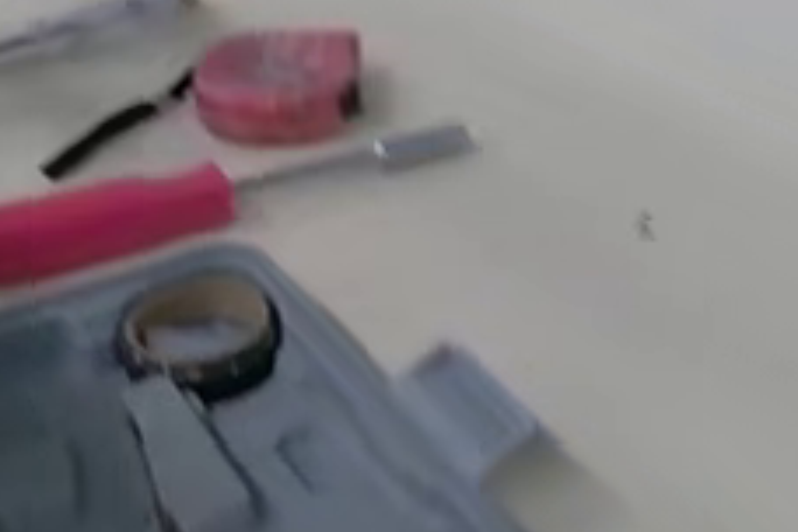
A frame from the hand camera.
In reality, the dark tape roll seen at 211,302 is 4.3 centimeters wide.
